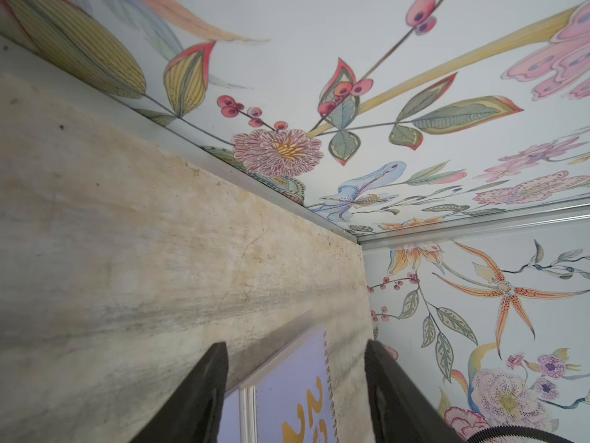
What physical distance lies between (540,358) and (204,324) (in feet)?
2.10

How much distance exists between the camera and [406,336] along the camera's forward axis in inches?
22.86

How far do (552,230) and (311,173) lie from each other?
0.56 metres

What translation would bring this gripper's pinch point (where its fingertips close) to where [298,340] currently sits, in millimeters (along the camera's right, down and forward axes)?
(2, 58, 143)

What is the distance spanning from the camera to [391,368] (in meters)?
0.08

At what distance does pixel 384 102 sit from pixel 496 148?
0.547 ft

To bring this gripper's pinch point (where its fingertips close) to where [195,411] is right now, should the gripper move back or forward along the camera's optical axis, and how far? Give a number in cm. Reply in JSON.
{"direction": "back", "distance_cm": 2.8}

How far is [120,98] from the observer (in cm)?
15.2

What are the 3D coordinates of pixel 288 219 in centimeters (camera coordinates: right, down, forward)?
(-0.7, -0.3, 28.6)

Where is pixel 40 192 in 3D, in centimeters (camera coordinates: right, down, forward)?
(-10.2, -1.1, 10.0)

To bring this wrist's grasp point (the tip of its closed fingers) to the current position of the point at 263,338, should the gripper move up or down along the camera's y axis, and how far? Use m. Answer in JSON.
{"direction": "down", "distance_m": 0.042}

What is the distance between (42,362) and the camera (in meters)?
0.09

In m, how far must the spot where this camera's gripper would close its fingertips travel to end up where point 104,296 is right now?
0.09

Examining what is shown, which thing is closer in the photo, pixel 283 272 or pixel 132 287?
pixel 132 287

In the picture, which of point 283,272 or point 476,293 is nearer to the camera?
point 283,272

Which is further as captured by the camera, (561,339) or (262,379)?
(561,339)

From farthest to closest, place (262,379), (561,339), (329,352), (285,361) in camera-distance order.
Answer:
(561,339) → (329,352) → (285,361) → (262,379)

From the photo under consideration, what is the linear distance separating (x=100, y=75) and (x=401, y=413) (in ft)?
0.64

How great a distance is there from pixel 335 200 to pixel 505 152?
0.20 meters

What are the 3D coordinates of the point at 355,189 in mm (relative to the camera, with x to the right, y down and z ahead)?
(80, -40, 327)

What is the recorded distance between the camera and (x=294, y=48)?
12.9 cm

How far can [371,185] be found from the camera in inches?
12.47

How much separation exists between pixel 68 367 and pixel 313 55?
173 mm

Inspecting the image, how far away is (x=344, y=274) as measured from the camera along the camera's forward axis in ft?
1.42

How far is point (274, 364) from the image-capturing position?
7.78 inches

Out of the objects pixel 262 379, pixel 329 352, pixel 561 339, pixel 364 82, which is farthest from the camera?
pixel 561 339

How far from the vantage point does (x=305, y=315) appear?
0.28 m
